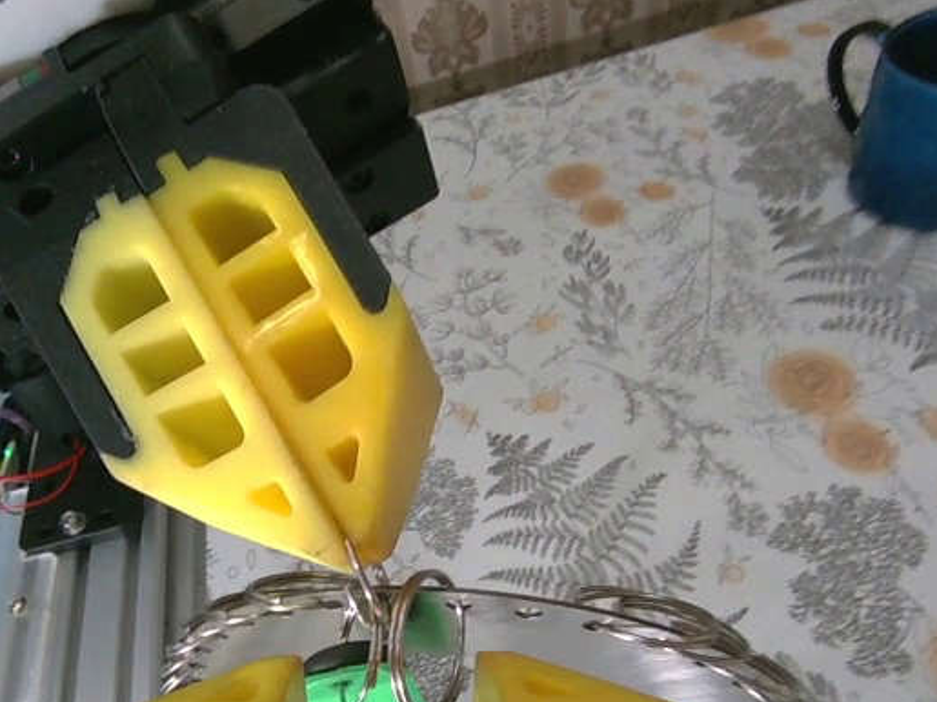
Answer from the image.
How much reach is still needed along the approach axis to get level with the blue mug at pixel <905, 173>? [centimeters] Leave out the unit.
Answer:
32
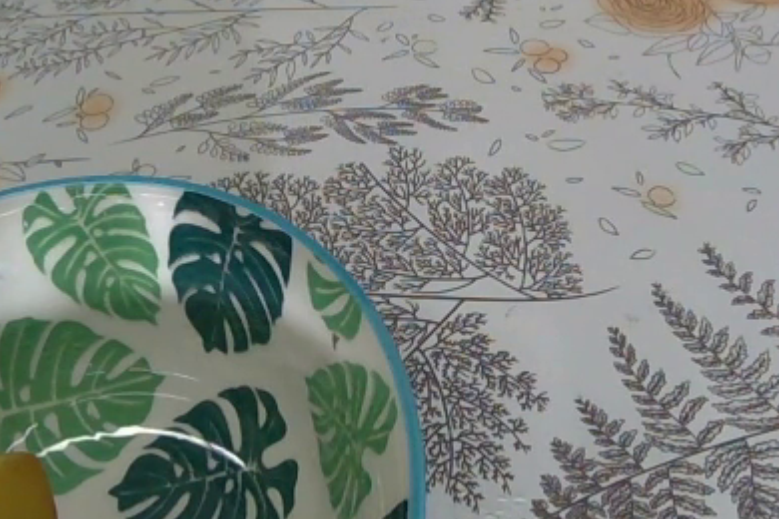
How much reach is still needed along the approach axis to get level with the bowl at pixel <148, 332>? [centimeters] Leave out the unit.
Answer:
7
